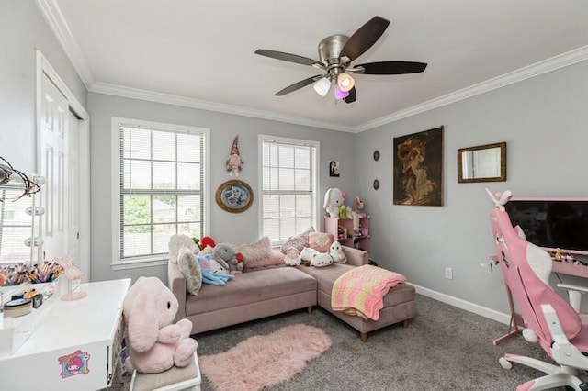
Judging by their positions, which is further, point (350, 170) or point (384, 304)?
point (350, 170)

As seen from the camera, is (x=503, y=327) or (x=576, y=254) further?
(x=503, y=327)

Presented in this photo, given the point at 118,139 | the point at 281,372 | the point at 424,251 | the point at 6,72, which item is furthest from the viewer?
the point at 424,251

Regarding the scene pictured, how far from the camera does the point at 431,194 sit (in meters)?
3.51

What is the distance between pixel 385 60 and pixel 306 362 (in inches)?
104

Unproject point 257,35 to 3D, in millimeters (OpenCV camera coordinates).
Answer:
(-274, -1212, 2059)

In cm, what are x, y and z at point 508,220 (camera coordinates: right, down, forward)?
(145, 17, 184)

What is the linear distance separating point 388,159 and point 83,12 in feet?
12.2

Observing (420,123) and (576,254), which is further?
(420,123)

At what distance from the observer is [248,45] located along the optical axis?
220cm

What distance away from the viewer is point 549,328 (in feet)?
5.19

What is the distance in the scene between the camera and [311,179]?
4.40m

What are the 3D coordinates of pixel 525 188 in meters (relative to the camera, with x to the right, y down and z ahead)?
(2.26, -0.07, 2.66)

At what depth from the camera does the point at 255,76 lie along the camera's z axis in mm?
2734

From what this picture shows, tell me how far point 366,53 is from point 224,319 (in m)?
2.74

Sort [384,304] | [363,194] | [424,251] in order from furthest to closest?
[363,194]
[424,251]
[384,304]

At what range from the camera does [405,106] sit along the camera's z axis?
145 inches

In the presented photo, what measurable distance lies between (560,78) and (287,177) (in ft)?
10.3

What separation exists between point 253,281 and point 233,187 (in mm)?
1324

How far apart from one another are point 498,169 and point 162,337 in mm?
3353

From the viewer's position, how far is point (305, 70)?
2.61 meters

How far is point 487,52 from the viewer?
233 centimetres

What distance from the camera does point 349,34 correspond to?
2029mm
